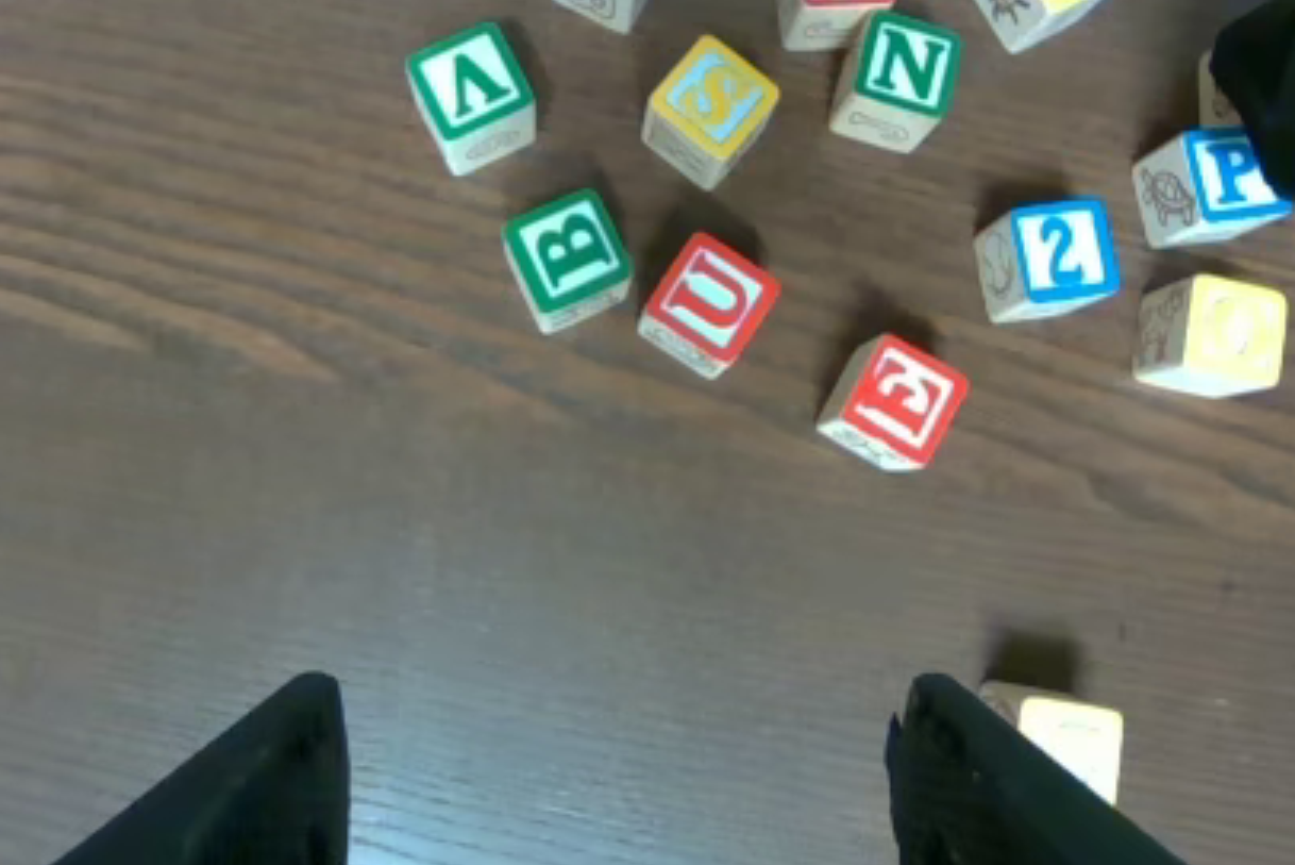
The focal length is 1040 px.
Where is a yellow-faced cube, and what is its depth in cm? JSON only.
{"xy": [712, 100], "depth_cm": 31.1}
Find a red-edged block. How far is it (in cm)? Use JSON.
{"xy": [712, 301], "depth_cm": 30.1}
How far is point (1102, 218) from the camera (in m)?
0.312
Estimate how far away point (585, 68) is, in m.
0.342
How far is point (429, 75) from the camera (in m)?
0.308
